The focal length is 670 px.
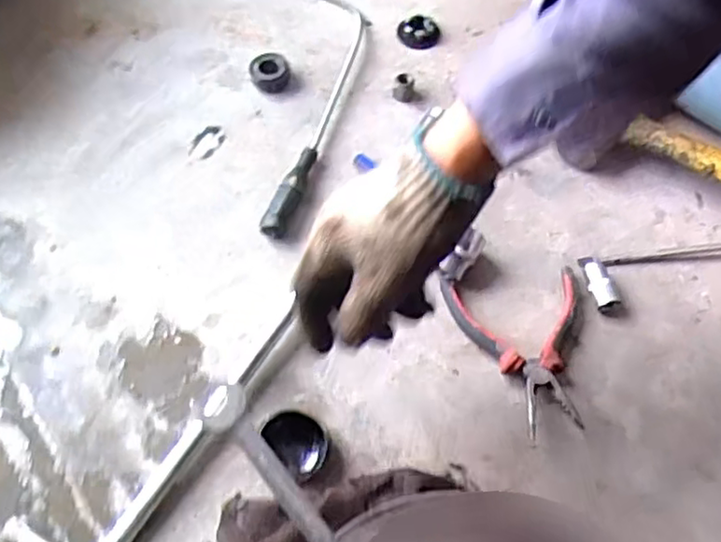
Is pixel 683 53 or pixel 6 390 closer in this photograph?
pixel 683 53

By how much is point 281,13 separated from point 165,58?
0.139m

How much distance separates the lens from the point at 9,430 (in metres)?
0.535

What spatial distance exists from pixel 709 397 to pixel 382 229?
1.120 ft

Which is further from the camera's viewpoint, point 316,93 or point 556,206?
point 316,93

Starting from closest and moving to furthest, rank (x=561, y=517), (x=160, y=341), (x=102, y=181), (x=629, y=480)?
(x=561, y=517), (x=629, y=480), (x=160, y=341), (x=102, y=181)

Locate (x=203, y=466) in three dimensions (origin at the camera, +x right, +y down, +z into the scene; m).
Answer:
(-0.121, 0.150, 0.513)

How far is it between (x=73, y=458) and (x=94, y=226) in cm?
21.6

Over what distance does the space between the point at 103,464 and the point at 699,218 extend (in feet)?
1.842

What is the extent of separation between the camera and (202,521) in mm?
500

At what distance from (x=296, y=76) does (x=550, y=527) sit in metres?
0.510

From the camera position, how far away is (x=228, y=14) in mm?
765

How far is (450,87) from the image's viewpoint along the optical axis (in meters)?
0.696

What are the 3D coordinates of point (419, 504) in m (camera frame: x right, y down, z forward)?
(0.040, 0.158, 0.454)

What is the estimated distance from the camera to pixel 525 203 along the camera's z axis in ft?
2.041

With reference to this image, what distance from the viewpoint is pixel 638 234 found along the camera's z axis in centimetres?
61.4

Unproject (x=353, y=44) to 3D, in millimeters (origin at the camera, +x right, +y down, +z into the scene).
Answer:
(-8, -250, 737)

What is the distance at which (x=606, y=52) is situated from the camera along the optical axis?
34.0 cm

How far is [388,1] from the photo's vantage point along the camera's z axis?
0.780 m

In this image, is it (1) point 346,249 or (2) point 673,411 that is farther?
(2) point 673,411

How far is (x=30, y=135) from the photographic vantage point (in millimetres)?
683

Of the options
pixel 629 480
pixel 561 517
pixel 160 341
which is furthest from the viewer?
pixel 160 341

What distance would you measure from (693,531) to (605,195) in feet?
0.971
